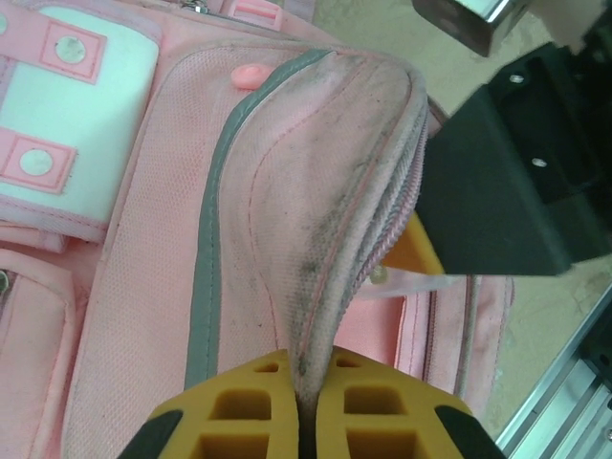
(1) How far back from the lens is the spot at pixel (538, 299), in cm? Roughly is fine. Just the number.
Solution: 32
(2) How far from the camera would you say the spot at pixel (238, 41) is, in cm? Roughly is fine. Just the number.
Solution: 21
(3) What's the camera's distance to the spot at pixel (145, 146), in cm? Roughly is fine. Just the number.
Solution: 20
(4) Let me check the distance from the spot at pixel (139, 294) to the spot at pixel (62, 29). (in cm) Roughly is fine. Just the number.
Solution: 14
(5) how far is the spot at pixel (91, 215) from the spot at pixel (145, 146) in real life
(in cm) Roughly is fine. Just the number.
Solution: 5
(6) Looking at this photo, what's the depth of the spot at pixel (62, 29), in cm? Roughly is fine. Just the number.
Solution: 19
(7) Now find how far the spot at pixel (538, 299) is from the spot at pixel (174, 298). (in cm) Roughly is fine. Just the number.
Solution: 30
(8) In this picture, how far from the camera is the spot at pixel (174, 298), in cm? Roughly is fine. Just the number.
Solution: 19
